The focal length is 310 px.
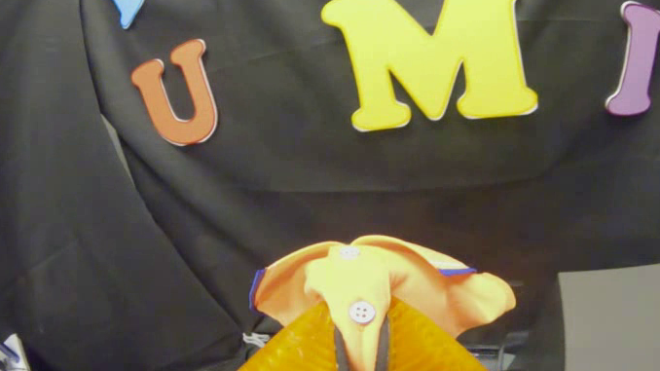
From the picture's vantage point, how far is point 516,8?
380 millimetres

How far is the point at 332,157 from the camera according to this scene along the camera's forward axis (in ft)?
2.255

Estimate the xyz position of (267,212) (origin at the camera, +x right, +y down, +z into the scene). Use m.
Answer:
(-0.175, 0.087, 0.859)

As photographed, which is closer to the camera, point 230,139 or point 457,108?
point 457,108

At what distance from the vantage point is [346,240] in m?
0.828

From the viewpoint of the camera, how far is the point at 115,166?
0.816m

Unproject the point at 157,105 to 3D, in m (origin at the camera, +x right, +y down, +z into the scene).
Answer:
(-0.502, -0.250, 0.770)

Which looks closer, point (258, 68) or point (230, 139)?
point (258, 68)

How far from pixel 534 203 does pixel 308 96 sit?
568mm

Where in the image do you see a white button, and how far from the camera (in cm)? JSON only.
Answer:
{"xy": [362, 312], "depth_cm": 11.9}

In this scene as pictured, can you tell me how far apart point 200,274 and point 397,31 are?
110.5cm

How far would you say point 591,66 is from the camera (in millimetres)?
388

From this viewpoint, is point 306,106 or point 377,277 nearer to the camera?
point 377,277

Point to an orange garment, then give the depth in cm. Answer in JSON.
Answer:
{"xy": [406, 285], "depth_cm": 14.5}

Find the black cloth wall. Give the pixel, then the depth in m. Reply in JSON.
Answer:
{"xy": [317, 187], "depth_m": 0.748}

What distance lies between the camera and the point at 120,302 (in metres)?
0.856

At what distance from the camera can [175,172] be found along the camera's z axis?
0.868 m

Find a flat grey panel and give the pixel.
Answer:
[654,344]

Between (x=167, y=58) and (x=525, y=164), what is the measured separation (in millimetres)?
908

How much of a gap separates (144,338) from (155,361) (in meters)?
0.173

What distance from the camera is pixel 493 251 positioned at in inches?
27.86
